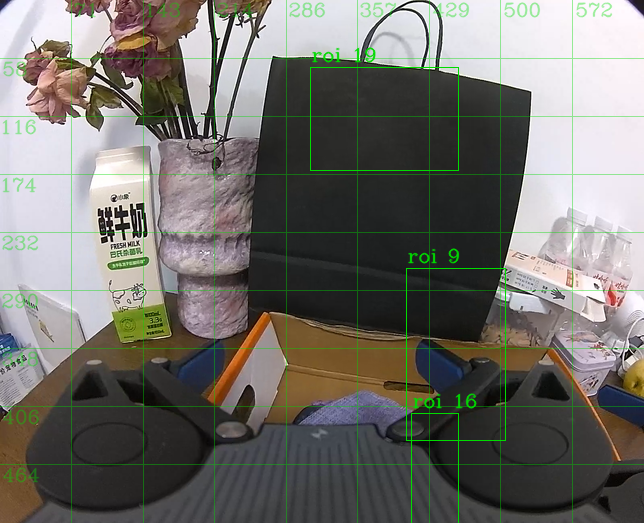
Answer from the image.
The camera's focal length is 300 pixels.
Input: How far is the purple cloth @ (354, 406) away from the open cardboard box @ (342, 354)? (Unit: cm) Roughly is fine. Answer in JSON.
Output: {"answer_cm": 7}
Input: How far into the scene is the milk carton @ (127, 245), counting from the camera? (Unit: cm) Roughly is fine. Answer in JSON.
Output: {"answer_cm": 28}
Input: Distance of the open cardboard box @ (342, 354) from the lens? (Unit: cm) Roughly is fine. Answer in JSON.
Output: {"answer_cm": 30}
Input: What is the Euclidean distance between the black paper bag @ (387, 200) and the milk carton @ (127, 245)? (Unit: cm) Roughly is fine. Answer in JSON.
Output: {"answer_cm": 28}
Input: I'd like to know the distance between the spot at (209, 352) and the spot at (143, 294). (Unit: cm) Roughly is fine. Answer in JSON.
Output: {"answer_cm": 25}
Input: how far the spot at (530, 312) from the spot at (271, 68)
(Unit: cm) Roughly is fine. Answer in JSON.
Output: {"answer_cm": 37}
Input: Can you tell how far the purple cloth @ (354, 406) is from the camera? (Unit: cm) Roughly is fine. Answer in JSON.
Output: {"answer_cm": 24}
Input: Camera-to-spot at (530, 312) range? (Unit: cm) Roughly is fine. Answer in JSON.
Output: {"answer_cm": 27}
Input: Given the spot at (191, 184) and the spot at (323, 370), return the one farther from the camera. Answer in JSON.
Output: {"answer": "spot at (323, 370)"}
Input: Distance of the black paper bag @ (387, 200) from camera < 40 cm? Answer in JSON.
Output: {"answer": true}
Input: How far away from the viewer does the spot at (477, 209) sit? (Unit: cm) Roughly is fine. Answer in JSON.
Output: {"answer_cm": 24}
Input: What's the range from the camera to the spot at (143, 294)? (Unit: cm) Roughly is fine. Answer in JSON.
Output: {"answer_cm": 31}
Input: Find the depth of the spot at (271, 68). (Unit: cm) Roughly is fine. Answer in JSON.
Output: {"answer_cm": 24}
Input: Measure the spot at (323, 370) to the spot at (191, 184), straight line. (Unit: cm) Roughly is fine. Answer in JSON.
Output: {"answer_cm": 24}
